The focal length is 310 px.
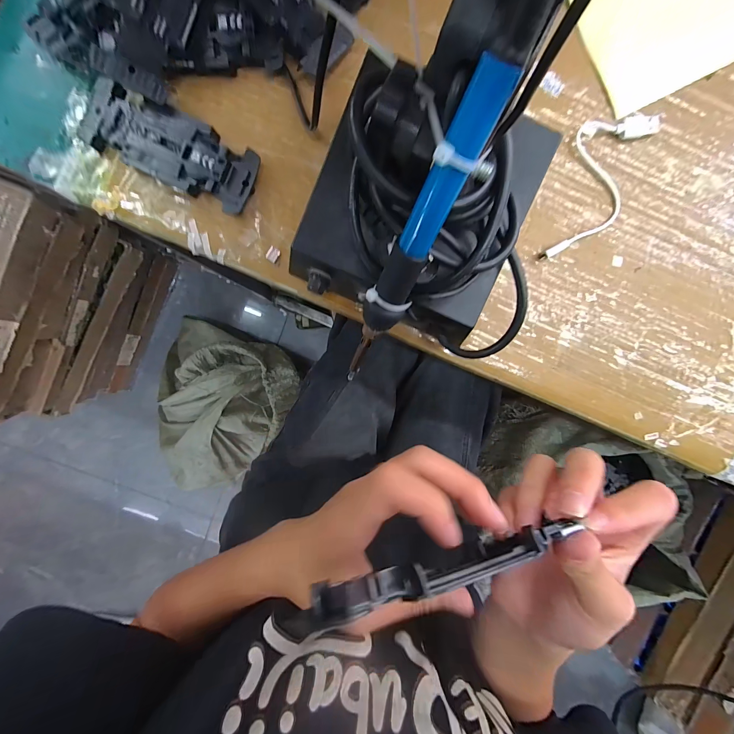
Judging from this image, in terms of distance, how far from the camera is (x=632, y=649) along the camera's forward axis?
27.62 inches

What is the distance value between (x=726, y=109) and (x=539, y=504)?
329mm

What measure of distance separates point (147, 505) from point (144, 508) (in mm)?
17

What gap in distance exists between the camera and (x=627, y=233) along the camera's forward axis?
235 millimetres

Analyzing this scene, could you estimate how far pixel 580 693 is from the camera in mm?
1028

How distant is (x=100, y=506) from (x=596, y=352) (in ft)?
4.81

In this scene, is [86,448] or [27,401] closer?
[27,401]

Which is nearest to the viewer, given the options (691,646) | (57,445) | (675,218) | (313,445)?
(675,218)

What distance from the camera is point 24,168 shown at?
0.23 metres

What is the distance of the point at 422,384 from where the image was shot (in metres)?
0.40

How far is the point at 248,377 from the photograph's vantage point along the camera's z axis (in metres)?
0.73

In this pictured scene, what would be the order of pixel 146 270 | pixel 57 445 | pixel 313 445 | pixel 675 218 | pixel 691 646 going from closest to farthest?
pixel 675 218 < pixel 313 445 < pixel 691 646 < pixel 146 270 < pixel 57 445

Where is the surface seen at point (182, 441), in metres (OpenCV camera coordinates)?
(-0.444, 0.180, 0.745)

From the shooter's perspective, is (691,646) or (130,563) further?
(130,563)

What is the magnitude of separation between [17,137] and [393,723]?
0.48 metres

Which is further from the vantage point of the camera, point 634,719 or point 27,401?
point 634,719

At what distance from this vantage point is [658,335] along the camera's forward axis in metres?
0.24

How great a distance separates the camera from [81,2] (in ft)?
0.67

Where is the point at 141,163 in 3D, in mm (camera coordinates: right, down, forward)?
(-158, -143, 217)

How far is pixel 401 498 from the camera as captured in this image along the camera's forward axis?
0.428 ft

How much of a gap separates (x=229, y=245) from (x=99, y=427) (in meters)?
1.16

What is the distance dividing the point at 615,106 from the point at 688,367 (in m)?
0.20

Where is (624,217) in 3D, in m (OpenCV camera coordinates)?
(0.196, -0.113, 0.234)
